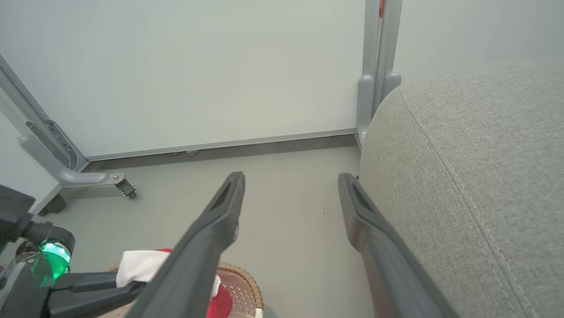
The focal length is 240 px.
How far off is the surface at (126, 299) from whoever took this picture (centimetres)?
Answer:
I'd say 18.8 cm.
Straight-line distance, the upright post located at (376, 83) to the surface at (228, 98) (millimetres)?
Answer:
That's roughly 400 mm.
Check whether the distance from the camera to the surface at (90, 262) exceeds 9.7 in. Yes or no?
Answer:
yes
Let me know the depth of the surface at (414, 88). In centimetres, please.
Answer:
The surface at (414, 88) sits about 31.2 cm away.
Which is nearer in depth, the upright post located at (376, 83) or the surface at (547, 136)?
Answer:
The surface at (547, 136) is closer.
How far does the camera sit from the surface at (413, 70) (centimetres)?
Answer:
About 58.9 cm.
